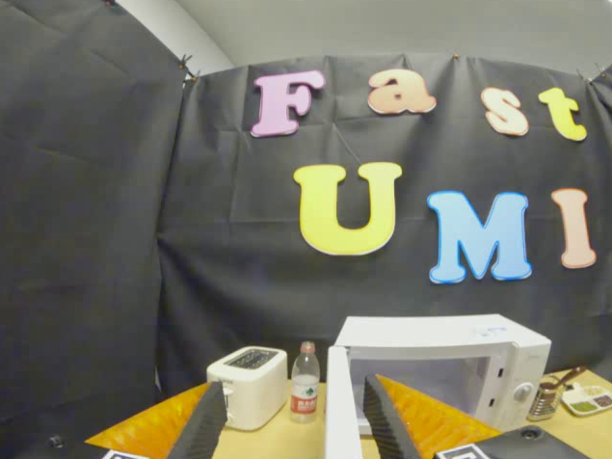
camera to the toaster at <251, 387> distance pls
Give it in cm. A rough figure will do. around 59 cm
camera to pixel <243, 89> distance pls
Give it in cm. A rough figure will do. around 123 cm
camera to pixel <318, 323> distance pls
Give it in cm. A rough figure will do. around 94 cm
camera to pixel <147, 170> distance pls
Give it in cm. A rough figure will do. around 101 cm
